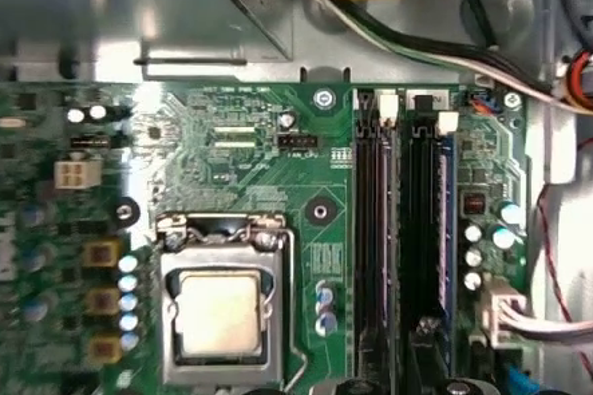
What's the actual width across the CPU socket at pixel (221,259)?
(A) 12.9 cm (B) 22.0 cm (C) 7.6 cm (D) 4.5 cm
(D) 4.5 cm
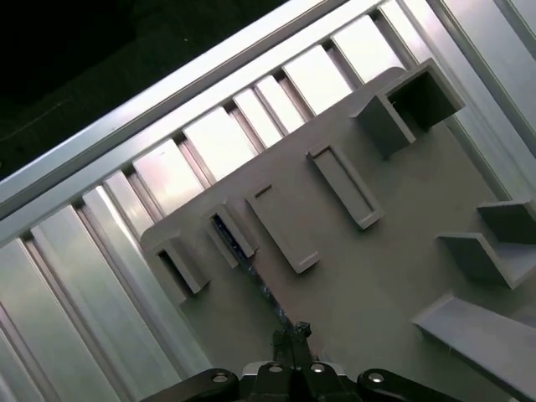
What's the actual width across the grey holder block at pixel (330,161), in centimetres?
1.8 cm
